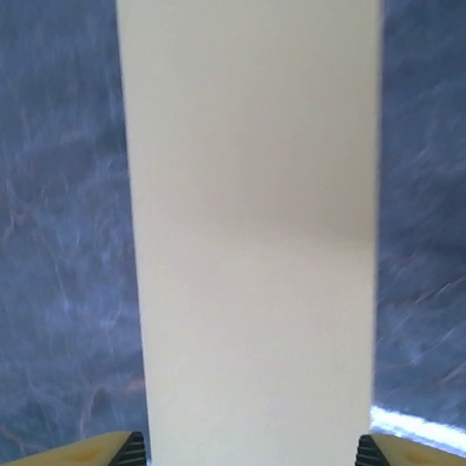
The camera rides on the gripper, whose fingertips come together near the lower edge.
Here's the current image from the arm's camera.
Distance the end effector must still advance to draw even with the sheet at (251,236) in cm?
7.9
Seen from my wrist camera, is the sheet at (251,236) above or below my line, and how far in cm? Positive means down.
-1.7
